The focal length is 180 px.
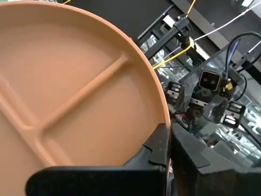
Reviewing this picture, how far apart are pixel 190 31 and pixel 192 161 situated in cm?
104.3

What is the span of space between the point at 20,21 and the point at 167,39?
89.9 centimetres

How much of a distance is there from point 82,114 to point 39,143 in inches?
1.45

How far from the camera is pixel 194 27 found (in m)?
2.98

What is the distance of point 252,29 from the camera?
2.83 m

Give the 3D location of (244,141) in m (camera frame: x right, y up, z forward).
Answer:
(2.056, -0.777, 2.943)

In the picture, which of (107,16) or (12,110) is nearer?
(12,110)

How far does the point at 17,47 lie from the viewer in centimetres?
14.6

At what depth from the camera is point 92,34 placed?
0.14m

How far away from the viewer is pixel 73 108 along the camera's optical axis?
0.14 metres

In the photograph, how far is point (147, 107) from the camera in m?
0.13

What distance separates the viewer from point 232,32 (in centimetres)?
289.0

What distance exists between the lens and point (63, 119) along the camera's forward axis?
13.7cm

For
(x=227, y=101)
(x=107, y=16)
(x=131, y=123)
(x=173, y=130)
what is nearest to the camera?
(x=173, y=130)

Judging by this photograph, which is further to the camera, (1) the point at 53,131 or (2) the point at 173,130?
(1) the point at 53,131

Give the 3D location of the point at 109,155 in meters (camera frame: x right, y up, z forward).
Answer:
(-0.015, -0.041, 0.128)

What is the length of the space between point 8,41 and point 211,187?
168 mm
